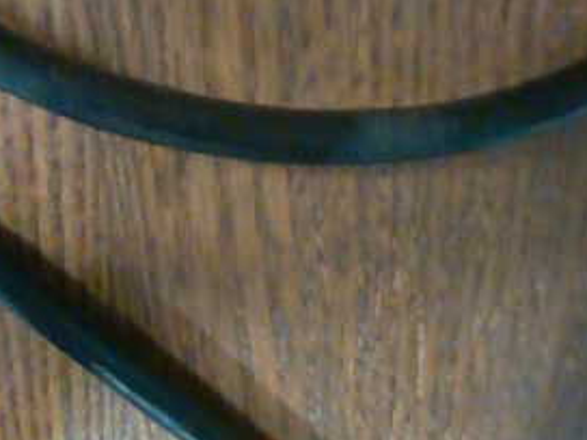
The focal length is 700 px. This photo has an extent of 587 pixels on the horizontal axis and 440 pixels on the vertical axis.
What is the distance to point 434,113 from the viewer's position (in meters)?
0.077

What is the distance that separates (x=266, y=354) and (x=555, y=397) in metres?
0.042

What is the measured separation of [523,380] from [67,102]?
0.068 meters

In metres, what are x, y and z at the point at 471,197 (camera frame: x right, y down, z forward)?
(0.021, -0.003, 0.084)

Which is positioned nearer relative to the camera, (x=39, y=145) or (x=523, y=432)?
(x=39, y=145)

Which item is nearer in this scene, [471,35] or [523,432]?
[471,35]

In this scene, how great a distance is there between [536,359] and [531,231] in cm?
1.9

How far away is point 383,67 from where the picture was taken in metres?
0.077

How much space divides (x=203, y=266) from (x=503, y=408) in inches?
1.85

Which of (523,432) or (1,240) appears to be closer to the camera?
(1,240)

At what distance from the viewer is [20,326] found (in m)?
0.082

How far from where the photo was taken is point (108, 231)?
0.079 metres

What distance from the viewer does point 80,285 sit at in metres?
0.081

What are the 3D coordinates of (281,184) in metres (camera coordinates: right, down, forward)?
(-0.001, -0.004, 0.080)

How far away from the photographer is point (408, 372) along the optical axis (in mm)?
92

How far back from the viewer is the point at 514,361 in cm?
9.4

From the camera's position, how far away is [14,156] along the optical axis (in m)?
0.075

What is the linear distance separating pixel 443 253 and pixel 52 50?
5.0 cm

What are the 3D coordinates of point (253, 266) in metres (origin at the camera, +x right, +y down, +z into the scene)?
(-0.005, 0.006, 0.084)

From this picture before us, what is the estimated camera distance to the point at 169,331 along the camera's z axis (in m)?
0.085
